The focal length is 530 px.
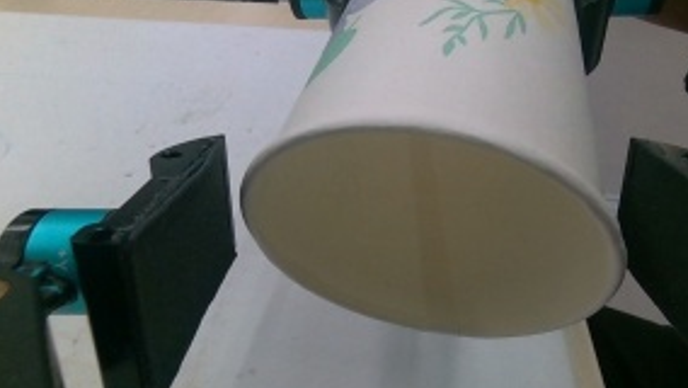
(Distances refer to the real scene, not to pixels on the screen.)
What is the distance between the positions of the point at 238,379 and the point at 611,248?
0.158 metres

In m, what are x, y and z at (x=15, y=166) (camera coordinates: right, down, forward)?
(-0.184, -0.016, 0.307)

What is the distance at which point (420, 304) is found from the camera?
0.103 meters

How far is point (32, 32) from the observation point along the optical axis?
462mm

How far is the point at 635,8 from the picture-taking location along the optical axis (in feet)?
0.405

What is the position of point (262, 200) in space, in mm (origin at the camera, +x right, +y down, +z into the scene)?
(-13, 1, 90)

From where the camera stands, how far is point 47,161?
0.311 metres

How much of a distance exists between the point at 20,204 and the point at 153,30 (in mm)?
240

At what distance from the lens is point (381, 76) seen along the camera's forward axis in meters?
0.081

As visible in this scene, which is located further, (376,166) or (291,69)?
(291,69)

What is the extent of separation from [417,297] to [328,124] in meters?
0.042

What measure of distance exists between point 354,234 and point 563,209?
34mm

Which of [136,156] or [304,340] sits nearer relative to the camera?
[304,340]

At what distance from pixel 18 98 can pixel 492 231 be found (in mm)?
385

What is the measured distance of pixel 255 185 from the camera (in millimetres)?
88

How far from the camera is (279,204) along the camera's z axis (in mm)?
90

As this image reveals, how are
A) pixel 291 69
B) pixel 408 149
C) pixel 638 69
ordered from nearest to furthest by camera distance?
1. pixel 408 149
2. pixel 291 69
3. pixel 638 69

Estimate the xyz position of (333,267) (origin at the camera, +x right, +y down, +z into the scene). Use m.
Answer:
(-0.002, 0.014, 0.100)

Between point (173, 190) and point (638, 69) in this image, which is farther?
point (638, 69)

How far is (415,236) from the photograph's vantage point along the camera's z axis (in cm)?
8.7

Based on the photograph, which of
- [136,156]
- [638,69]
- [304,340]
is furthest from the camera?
[638,69]

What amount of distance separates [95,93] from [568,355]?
339 millimetres

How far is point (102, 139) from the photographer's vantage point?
328mm
